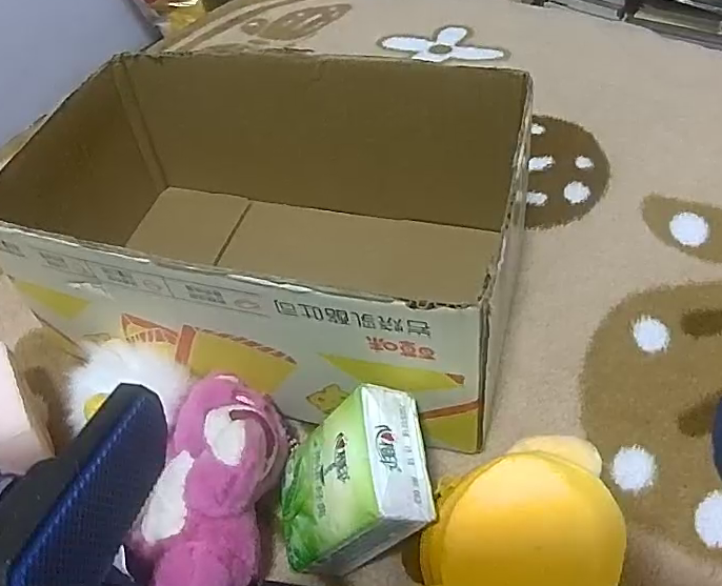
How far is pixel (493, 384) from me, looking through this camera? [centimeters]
28.4
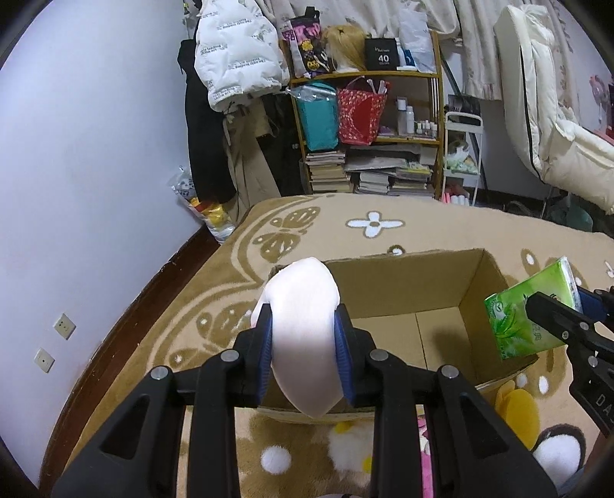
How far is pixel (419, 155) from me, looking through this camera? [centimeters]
101.7
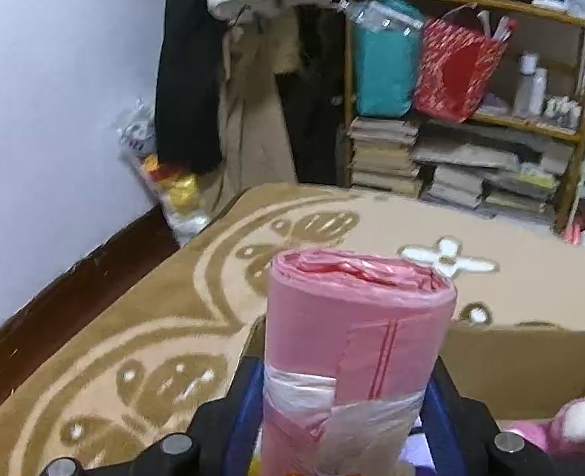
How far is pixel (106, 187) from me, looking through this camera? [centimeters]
113.7
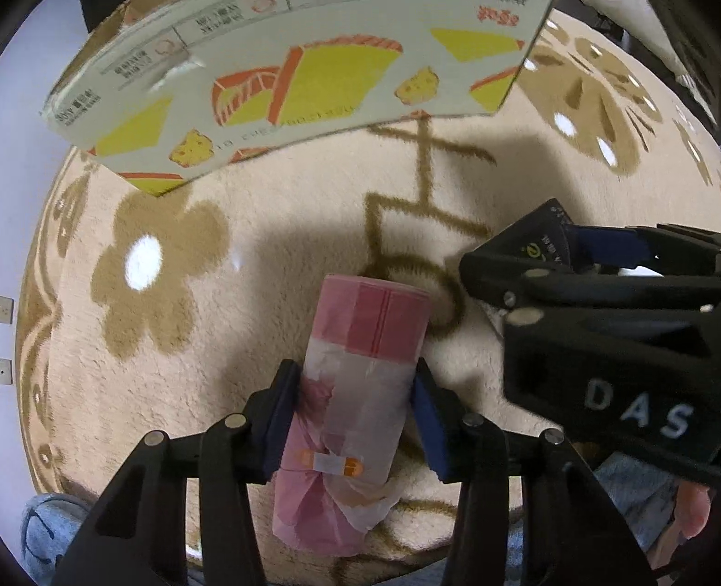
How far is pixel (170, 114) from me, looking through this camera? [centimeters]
9.0
